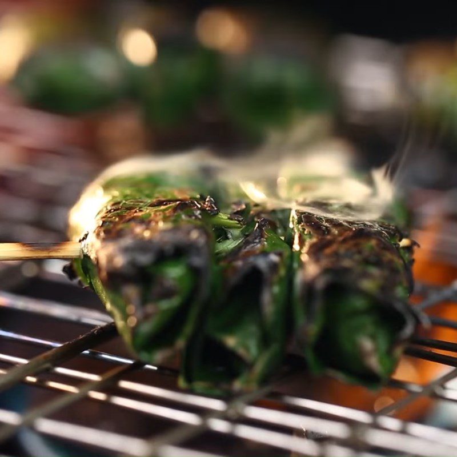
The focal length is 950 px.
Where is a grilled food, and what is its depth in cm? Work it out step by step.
Pixel: (241, 279)
Opposite edges: (69, 227), (412, 330)
Size in pixels = √((412 − 69)² + (330 − 227)²) = 358 px
Physical size ≈ 8.0 cm
Distance from the camera = focal length × physical size ÷ size in pixels = 950 × 8.0 ÷ 358 = 21.2 cm
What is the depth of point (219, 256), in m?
0.219
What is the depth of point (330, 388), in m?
0.285
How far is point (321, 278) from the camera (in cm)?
20.8
